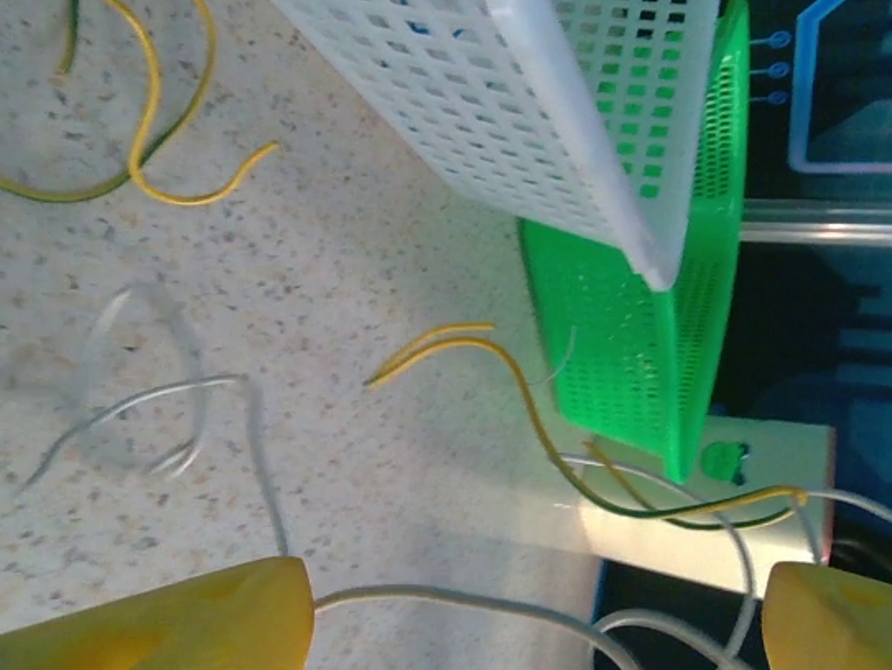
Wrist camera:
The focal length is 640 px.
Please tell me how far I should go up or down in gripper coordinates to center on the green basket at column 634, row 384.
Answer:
122 millimeters down.
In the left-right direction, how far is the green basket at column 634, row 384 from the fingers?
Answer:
61 millimeters to the right.
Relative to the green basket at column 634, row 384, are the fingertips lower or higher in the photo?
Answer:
Lower.
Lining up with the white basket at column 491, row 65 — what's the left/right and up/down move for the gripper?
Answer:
12 millimeters to the left and 66 millimeters up.
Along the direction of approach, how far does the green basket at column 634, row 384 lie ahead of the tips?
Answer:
About 282 millimeters.
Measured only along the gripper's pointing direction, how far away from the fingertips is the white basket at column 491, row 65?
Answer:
About 111 millimeters.
